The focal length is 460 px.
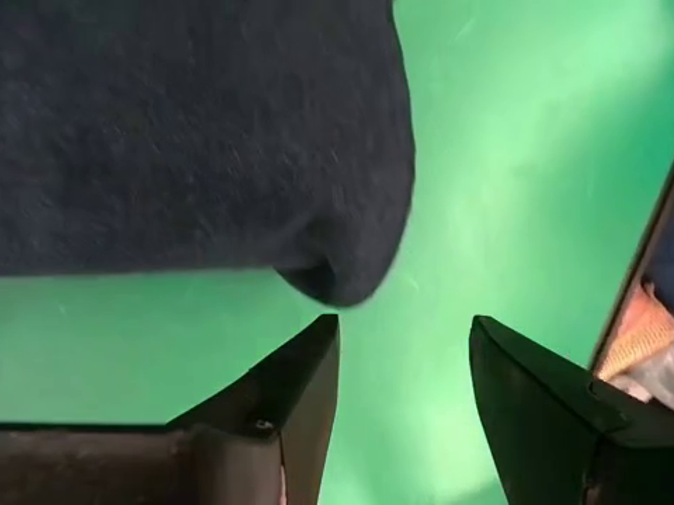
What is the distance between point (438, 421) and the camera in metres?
0.225

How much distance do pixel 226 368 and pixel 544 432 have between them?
0.410 feet

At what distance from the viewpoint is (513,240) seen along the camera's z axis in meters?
0.221

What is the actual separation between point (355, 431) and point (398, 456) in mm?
32

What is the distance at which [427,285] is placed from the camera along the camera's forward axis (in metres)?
0.203

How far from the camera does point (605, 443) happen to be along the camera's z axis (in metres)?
0.054

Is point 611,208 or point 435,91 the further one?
point 611,208

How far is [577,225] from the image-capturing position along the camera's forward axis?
24.1 centimetres

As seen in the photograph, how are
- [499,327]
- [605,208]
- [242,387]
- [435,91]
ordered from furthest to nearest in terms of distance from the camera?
[605,208] → [435,91] → [499,327] → [242,387]

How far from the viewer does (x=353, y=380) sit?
0.196 metres

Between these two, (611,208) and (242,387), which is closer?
(242,387)

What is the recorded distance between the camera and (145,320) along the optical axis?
153 mm

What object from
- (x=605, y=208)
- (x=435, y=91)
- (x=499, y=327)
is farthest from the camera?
(x=605, y=208)

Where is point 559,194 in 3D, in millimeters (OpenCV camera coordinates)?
(114, -30, 229)

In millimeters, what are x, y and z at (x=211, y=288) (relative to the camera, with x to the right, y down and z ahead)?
(-44, 13, 160)

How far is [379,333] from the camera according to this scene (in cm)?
19.7

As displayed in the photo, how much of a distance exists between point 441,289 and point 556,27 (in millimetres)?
131

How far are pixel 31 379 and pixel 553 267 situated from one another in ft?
0.768

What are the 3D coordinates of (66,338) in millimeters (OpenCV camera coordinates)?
(-85, 27, 143)

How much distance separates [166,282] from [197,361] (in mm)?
31

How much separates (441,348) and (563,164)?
0.111 meters

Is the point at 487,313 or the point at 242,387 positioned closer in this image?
the point at 242,387

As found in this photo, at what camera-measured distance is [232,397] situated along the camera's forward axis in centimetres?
6.6
